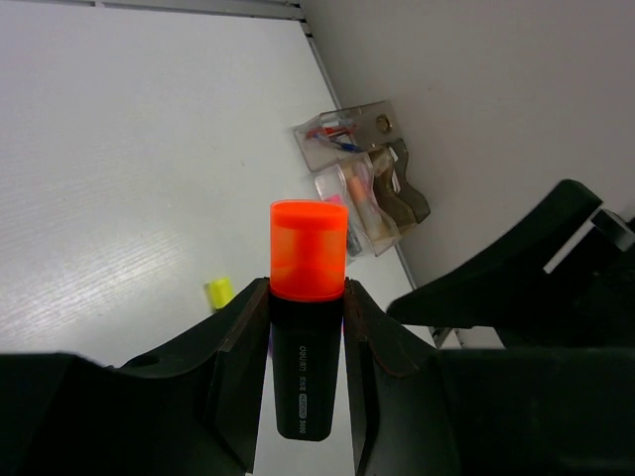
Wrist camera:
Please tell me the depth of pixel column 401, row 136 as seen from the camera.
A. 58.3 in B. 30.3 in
B.

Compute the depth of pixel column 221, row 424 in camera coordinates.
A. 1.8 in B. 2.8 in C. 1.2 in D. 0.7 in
B.

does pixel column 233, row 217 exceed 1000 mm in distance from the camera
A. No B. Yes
A.

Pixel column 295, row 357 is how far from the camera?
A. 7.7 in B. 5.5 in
B.

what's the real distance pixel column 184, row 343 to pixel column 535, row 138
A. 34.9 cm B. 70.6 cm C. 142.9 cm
B.

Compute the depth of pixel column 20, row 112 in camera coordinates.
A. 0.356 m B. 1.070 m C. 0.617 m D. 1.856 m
A.

